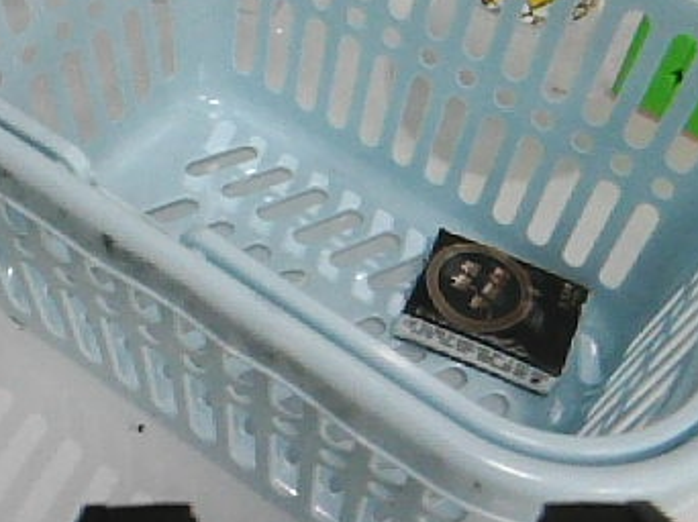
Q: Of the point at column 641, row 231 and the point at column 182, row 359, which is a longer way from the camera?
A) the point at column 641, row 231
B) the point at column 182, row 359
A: A
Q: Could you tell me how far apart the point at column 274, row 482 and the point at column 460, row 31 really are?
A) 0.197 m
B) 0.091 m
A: A
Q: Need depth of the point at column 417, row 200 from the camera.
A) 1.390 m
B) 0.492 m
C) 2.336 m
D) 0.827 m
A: B
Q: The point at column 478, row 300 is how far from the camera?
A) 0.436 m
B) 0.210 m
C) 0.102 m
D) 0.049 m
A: A
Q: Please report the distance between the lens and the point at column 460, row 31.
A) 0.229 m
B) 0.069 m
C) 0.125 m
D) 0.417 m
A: D
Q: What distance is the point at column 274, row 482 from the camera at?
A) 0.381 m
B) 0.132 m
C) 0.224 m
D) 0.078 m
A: A
